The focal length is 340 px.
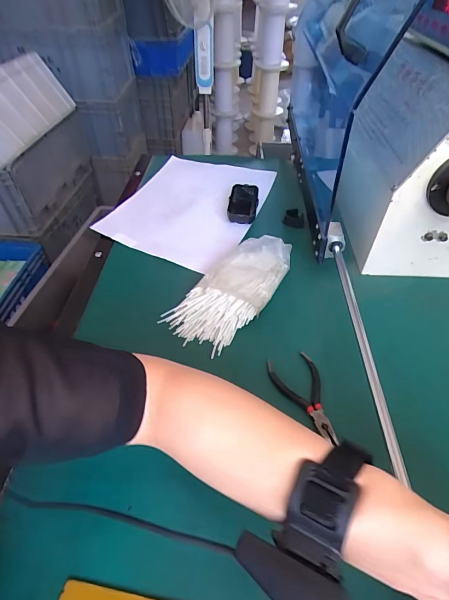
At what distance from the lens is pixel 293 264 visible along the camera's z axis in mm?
553

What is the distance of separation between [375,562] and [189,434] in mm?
132

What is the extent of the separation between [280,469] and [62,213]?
167.1 cm

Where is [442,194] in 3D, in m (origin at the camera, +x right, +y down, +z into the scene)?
(0.279, -0.134, 0.438)

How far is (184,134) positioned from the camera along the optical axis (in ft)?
7.791

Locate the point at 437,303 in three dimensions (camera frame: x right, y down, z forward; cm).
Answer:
(33.2, 0.5, 53.5)

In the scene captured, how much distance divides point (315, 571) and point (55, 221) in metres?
1.676

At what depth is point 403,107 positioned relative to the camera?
0.521 metres

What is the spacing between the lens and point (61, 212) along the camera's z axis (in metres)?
1.587

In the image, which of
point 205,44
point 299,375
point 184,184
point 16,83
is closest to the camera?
point 299,375

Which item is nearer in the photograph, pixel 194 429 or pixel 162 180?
pixel 194 429

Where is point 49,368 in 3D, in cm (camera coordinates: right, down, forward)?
(-11.4, 4.4, 22.3)

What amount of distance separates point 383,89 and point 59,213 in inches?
56.38

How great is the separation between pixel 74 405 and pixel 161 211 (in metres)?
0.511

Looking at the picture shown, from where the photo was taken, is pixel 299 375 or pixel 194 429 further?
pixel 299 375

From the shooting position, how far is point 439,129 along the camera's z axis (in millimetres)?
413

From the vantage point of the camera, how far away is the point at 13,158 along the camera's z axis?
1.234 meters

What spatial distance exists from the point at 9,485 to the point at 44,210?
4.542ft

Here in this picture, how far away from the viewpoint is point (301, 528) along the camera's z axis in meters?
0.208

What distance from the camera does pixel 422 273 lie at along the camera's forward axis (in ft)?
1.781

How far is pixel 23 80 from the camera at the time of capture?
1322mm

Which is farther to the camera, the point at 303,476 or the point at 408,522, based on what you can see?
the point at 303,476

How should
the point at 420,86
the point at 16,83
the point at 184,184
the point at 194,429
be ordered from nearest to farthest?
1. the point at 194,429
2. the point at 420,86
3. the point at 184,184
4. the point at 16,83
